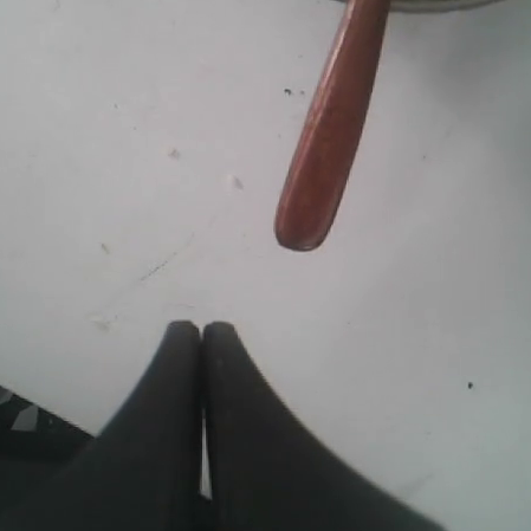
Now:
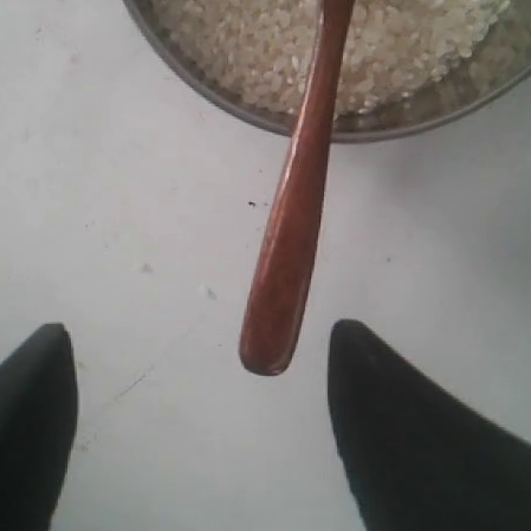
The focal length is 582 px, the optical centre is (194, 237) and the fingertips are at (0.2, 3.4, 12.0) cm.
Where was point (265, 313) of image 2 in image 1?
[305, 186]
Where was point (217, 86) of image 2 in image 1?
out of view
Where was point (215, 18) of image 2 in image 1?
out of view
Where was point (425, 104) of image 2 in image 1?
out of view
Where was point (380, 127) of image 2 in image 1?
out of view
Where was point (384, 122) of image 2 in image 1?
out of view
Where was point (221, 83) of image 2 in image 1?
out of view
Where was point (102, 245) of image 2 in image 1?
[129, 128]
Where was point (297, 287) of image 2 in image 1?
[340, 163]
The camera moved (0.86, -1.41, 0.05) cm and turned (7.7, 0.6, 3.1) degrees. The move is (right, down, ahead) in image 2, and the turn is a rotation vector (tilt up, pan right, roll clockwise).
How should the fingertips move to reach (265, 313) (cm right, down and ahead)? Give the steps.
In image 1: (305, 186)
Lens distortion: small
With the camera's turn undone = (305, 186) rotated by (-7.7, -0.6, -3.1) degrees = (298, 259)
Parallax in y = 259 − 313 = -54 px
Pixels from centre = 259 − 237 = 22 px
Depth = (focal length × move down − pixels from centre × move ahead) ÷ parallax = (582 × (-1.41) − 22 × 0.05) ÷ (-54) = (-820.62 − 1.1) ÷ (-54) = -821.72 ÷ (-54) = 15.2 cm
Right of the camera = (x − centre x) × depth ÷ focal length = (265 − 194) × 15.2 ÷ 582 = 1.9 cm
Down from the camera = (y − centre y) × depth ÷ focal length = (313 − 237) × 15.2 ÷ 582 = 2.0 cm
From the fingertips = (right, down, depth) − fingertips = (1.9, 2.0, 15.2) − (0.2, 3.4, 12.0) = (1.7, -1.4, 3.2) cm
Between the fingers? no
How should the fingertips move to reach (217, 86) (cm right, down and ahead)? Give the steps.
In image 1: out of view, so can't triangulate
Depth ≈ 16.5 cm
Right of the camera = (x − centre x) × depth ÷ focal length = (217 − 194) × 16.5 ÷ 582 = 0.7 cm
Down from the camera = (y − centre y) × depth ÷ focal length = (86 − 237) × 16.5 ÷ 582 = -4.3 cm
From the fingertips = (right, down, depth) − fingertips = (0.7, -4.3, 16.5) − (0.2, 3.4, 12.0) = (0.5, -7.7, 4.5) cm
Between the fingers? no
